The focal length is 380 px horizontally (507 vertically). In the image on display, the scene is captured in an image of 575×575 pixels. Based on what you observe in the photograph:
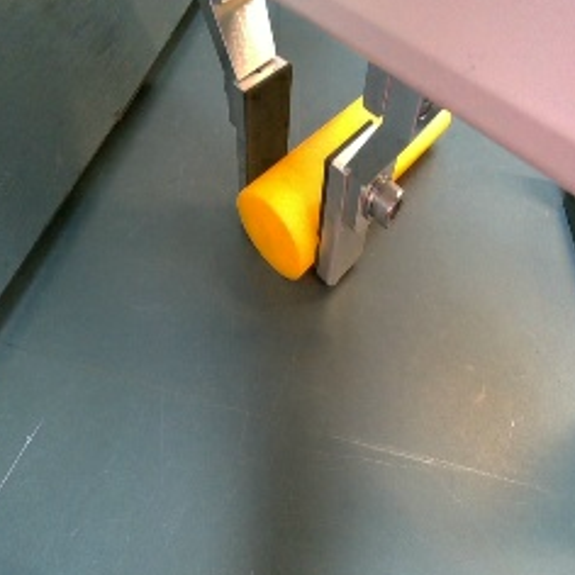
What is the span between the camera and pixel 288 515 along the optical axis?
0.345ft

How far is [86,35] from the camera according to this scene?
172 millimetres

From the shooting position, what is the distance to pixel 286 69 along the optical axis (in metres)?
0.15

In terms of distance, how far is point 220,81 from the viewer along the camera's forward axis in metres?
0.21

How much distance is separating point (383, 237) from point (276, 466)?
8.4 cm

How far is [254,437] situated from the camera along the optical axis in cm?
11.6

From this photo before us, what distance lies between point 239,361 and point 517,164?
0.15 m

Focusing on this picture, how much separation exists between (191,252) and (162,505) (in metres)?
0.07

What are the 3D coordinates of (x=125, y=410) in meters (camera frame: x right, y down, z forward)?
(-0.051, 0.029, 0.117)

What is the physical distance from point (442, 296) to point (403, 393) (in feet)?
0.12

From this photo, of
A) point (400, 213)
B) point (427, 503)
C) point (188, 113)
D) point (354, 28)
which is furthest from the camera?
point (188, 113)

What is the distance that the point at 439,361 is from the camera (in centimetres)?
13.1

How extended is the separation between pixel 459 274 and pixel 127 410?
12.6 centimetres

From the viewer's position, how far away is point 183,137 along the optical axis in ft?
0.60

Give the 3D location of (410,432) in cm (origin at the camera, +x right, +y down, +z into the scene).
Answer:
(3.8, 3.4, 11.9)

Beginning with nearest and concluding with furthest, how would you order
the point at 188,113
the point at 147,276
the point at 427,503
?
the point at 427,503 → the point at 147,276 → the point at 188,113

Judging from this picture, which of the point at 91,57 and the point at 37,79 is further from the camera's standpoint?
the point at 91,57

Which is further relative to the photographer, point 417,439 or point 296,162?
point 296,162

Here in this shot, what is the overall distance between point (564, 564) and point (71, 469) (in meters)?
0.14

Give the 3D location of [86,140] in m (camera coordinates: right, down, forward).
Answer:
(-0.088, -0.048, 0.163)

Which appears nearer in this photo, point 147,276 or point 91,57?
point 147,276

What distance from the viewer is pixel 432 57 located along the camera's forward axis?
6.4cm

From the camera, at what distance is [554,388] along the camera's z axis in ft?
0.42
